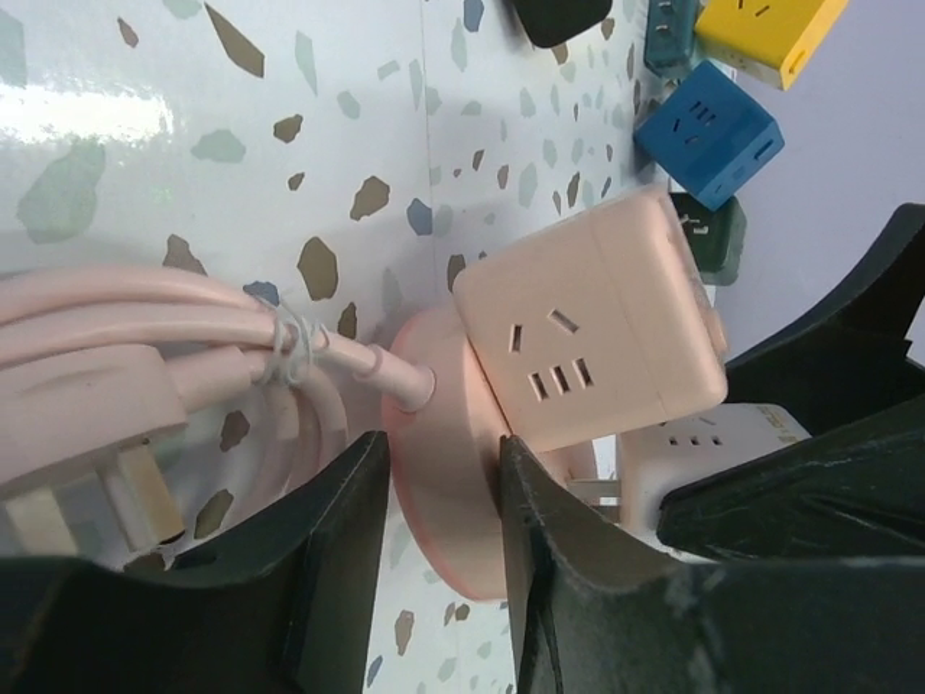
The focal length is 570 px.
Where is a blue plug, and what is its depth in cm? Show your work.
Location: (711, 136)
Edges: (669, 97), (752, 176)
Size in pixels = sqrt((752 - 669)**2 + (176 - 97)**2) = 115 px
Actual size ~ 7.3 cm
Distance from the camera = focal length * actual size / size in pixels = 570 * 7.3 / 115 = 36.2 cm
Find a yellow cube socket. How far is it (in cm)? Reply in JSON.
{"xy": [769, 39], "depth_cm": 32.3}
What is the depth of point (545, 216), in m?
0.280
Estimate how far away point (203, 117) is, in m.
0.132
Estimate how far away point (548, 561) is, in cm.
7.2
